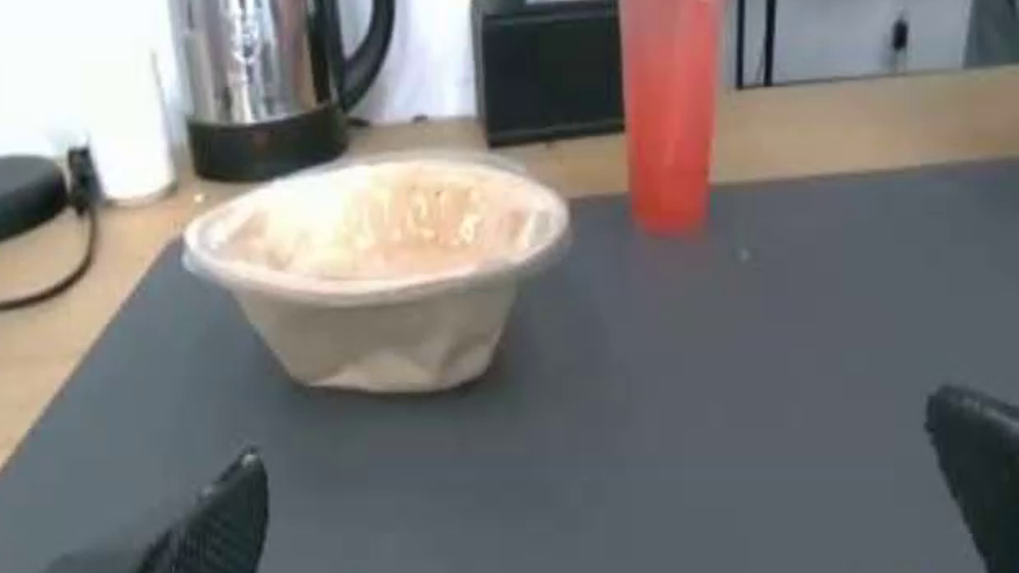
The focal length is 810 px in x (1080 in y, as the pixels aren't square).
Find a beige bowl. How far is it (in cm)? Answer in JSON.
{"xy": [332, 237], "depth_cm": 49.6}
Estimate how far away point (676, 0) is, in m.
0.52
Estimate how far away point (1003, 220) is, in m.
0.57
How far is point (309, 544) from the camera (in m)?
0.35
